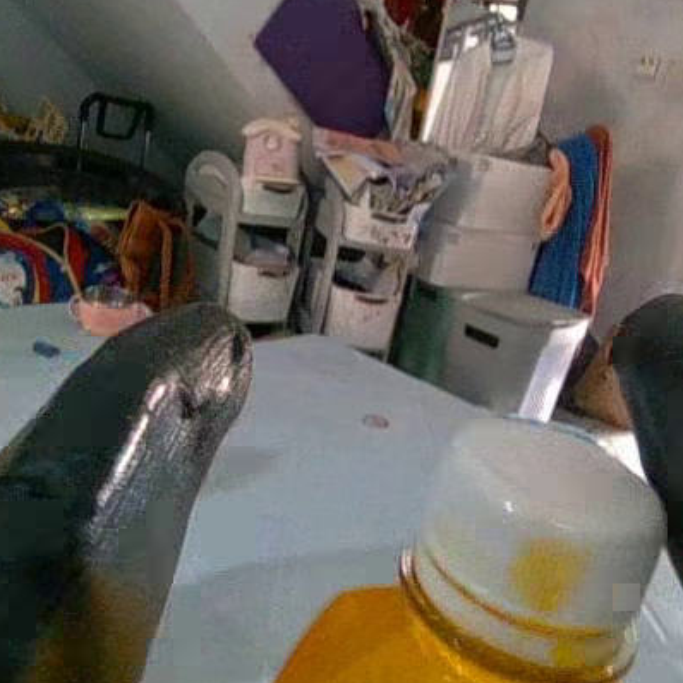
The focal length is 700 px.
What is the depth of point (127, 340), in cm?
8.2
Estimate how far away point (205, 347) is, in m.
0.084
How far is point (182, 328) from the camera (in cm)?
8.6
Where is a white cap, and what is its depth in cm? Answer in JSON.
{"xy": [543, 536], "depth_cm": 7.1}
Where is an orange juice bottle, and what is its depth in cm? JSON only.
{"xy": [505, 622], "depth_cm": 7.4}
